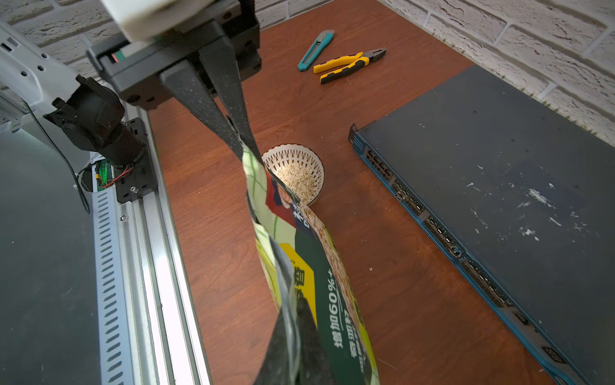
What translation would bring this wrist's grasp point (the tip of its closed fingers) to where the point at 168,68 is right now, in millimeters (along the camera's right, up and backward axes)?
(-79, 120, -38)

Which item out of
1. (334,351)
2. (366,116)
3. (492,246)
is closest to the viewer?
(334,351)

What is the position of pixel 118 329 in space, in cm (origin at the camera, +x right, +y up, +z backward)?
(-25.3, -18.6, -30.6)

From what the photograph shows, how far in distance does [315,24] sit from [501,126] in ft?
1.73

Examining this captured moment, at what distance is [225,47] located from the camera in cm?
13.7

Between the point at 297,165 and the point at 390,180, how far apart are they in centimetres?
15.6

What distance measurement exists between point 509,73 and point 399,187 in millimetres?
394

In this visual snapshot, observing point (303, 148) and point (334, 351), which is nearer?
point (334, 351)

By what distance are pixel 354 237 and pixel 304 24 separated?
0.60m

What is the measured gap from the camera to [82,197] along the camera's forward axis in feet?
1.34

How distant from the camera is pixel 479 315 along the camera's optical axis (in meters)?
0.28

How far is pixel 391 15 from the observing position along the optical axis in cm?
61.4

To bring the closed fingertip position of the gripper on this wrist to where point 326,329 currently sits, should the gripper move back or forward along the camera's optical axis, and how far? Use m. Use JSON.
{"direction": "back", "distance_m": 0.021}

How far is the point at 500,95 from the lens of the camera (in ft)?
1.25

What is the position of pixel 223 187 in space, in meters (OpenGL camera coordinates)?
(-0.135, 0.003, -0.400)

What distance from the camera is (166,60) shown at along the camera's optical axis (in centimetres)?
13.1

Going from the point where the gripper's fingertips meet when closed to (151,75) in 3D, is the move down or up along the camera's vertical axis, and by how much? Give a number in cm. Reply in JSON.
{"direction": "up", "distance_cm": 11.5}

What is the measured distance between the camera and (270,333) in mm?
290

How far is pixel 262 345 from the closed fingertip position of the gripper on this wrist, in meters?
0.24

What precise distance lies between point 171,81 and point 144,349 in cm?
33.7

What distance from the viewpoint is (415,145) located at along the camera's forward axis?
354 millimetres

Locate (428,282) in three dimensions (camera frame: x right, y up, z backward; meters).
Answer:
(0.184, -0.121, -0.301)

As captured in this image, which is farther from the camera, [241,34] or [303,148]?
[303,148]

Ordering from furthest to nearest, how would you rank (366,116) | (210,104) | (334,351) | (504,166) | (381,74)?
1. (381,74)
2. (366,116)
3. (504,166)
4. (210,104)
5. (334,351)

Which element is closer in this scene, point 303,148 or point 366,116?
point 303,148

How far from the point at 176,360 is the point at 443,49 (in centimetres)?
77.2

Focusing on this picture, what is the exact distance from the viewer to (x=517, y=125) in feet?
1.15
